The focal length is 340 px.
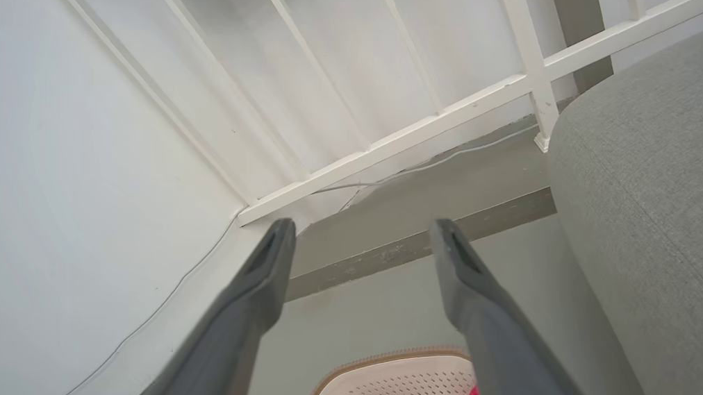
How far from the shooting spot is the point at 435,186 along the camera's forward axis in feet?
2.952

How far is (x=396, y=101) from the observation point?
1.015 m

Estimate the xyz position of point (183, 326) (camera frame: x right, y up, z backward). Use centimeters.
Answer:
(-49.1, -37.9, -98.3)

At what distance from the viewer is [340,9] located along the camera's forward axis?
89.9 centimetres

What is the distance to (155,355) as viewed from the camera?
37.68 inches

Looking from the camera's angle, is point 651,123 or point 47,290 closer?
point 651,123

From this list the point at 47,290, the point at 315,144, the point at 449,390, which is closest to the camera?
the point at 449,390

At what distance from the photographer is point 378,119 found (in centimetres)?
105.3

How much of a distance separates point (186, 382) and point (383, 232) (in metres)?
0.815

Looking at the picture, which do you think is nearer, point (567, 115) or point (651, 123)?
point (651, 123)

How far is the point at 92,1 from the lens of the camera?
2.504 ft

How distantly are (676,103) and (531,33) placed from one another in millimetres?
436

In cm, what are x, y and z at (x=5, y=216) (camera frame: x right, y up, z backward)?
(-78.5, -4.4, -74.0)

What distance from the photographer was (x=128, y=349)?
91.8 cm

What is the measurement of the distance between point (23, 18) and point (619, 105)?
1.108 m

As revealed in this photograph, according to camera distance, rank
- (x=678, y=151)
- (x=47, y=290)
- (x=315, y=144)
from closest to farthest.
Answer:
(x=678, y=151)
(x=47, y=290)
(x=315, y=144)

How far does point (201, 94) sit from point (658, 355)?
100.9 centimetres

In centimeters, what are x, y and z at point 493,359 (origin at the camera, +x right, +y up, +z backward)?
(2.8, -3.2, -6.5)

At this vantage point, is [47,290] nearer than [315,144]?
Yes

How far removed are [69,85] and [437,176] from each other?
93.3 centimetres

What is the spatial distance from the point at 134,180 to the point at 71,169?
5.32 inches

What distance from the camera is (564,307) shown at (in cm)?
54.8

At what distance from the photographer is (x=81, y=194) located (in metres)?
0.815
